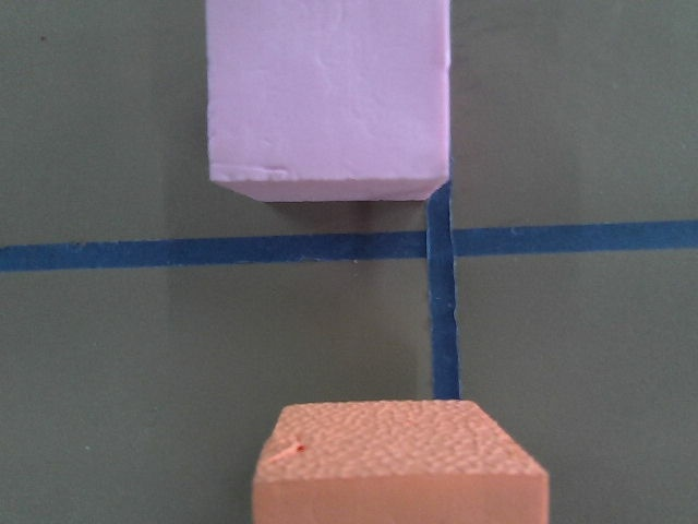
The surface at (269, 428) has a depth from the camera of 7.4 inches.
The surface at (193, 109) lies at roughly 7.3 inches from the camera.
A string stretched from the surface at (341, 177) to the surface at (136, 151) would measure 4.1 inches.
